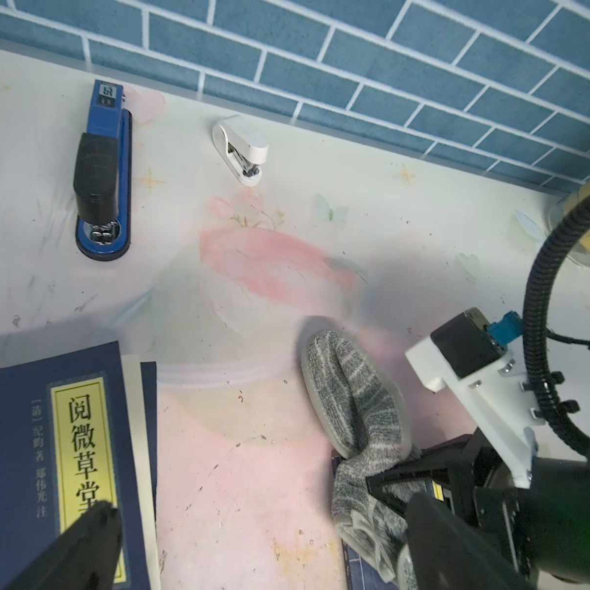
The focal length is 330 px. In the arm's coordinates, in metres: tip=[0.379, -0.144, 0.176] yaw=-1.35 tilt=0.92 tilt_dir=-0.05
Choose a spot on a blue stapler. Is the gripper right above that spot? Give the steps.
Blue stapler: pixel (104, 152)
Going straight down, the gripper lands at: (190, 482)
Error right in the picture ≈ -0.086 m
Error up in the picture ≈ 0.207 m
Picture right, in the arm's axes = (cos(yaw), sin(yaw)) = (cos(-1.35), sin(-1.35)) = (0.219, -0.976)
Picture up, in the arm's axes = (-sin(yaw), cos(yaw)) = (0.976, 0.219)
Move = error right × picture right + error up × picture up = -0.086 × (0.219, -0.976) + 0.207 × (0.976, 0.219) = (0.183, 0.129) m
Target = tip + move = (0.379, -0.144) + (0.183, 0.129) = (0.562, -0.015) m
Distance to move = √(0.183² + 0.129²) = 0.224 m
Lined up (within 0.02 m)? 0.224 ≥ 0.02, so no
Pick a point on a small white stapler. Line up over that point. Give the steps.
Small white stapler: pixel (239, 142)
Going straight down, the gripper lands at: (190, 482)
Error right in the picture ≈ 0.019 m
Error up in the picture ≈ 0.278 m
Picture right, in the arm's axes = (cos(yaw), sin(yaw)) = (cos(-1.35), sin(-1.35)) = (0.219, -0.976)
Picture up, in the arm's axes = (-sin(yaw), cos(yaw)) = (0.976, 0.219)
Move = error right × picture right + error up × picture up = 0.019 × (0.219, -0.976) + 0.278 × (0.976, 0.219) = (0.275, 0.042) m
Target = tip + move = (0.379, -0.144) + (0.275, 0.042) = (0.654, -0.102) m
Distance to move = √(0.275² + 0.042²) = 0.278 m
Already lined up (within 0.02 m)? 0.278 ≥ 0.02, so no
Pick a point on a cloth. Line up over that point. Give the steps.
Cloth: pixel (357, 400)
Going straight down, the gripper lands at: (190, 482)
Error right in the picture ≈ 0.128 m
Error up in the picture ≈ 0.054 m
Picture right, in the arm's axes = (cos(yaw), sin(yaw)) = (cos(-1.35), sin(-1.35)) = (0.219, -0.976)
Picture up, in the arm's axes = (-sin(yaw), cos(yaw)) = (0.976, 0.219)
Move = error right × picture right + error up × picture up = 0.128 × (0.219, -0.976) + 0.054 × (0.976, 0.219) = (0.081, -0.113) m
Target = tip + move = (0.379, -0.144) + (0.081, -0.113) = (0.460, -0.257) m
Distance to move = √(0.081² + (-0.113)²) = 0.139 m
Already lined up (within 0.02 m)? 0.139 ≥ 0.02, so no
